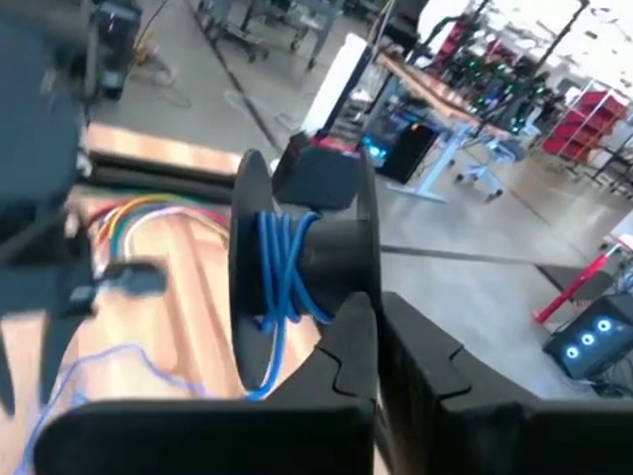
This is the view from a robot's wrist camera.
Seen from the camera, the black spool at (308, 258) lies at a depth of 4.7 in.
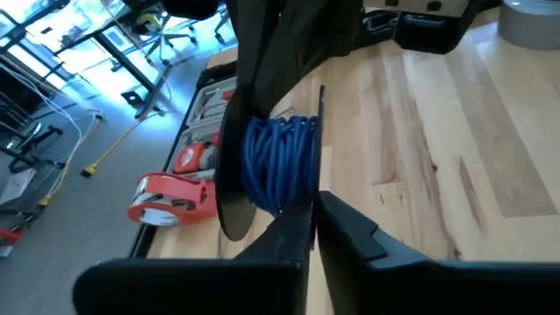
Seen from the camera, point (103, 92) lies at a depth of 143.4 in.
